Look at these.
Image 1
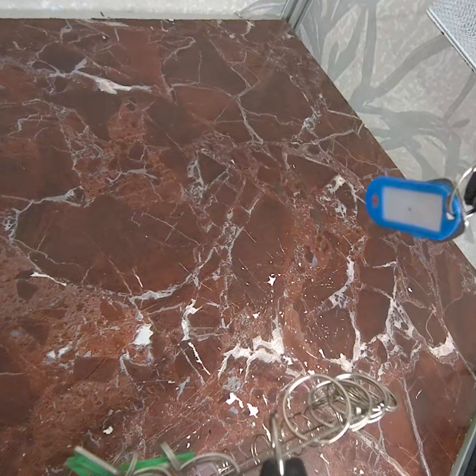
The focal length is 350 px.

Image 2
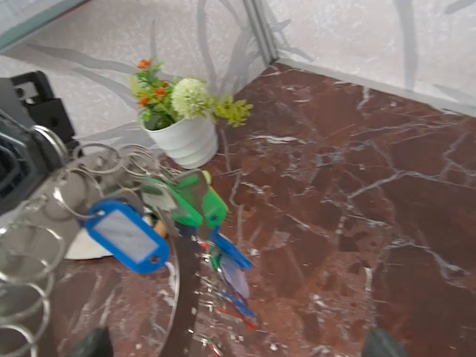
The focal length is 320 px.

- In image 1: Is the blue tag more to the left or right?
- right
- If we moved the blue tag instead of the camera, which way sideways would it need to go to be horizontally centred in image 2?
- right
